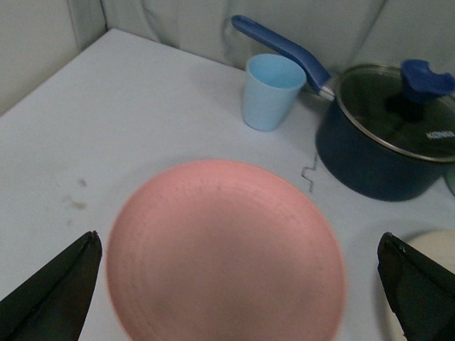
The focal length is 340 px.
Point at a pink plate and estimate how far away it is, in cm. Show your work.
Position in the image: (227, 271)
Endpoints: (107, 261), (343, 261)
Size in pixels = 343 − 107 = 236 px
True size ≈ 22.8 cm
Depth = focal length × true size / size in pixels = 340 × 22.8 / 236 = 32.8 cm
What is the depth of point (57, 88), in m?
0.502
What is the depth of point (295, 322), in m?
0.312
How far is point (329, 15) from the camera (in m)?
0.443
